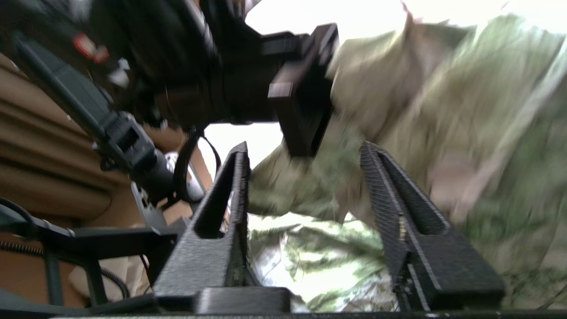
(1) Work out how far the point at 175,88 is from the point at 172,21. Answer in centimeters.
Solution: 5.3 centimeters
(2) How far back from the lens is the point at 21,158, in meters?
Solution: 1.395 meters
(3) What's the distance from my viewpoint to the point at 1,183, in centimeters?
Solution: 137.4 centimeters
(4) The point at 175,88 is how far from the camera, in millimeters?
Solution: 226 millimeters
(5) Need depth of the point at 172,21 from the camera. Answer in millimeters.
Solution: 189 millimeters
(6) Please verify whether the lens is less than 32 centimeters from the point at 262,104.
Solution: yes
